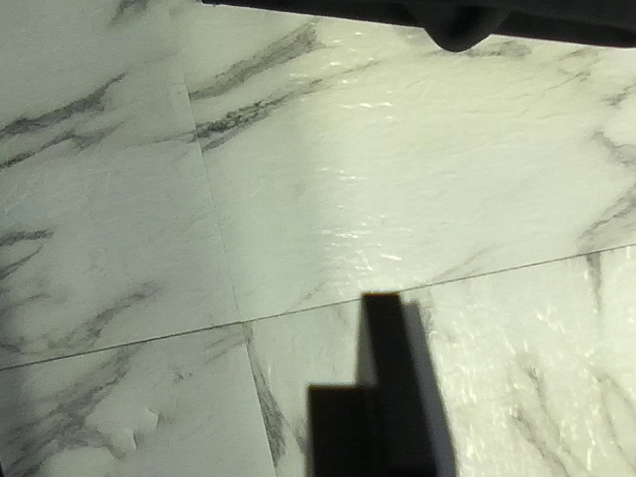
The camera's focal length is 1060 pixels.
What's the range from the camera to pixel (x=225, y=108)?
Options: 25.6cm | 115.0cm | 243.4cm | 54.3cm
54.3cm
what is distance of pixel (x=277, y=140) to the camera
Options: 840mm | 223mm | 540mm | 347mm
540mm
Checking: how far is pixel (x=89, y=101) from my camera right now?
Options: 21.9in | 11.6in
21.9in
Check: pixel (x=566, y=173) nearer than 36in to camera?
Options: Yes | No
Yes
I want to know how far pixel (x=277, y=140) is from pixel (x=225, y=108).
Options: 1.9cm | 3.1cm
3.1cm
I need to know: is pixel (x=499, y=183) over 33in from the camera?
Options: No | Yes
No
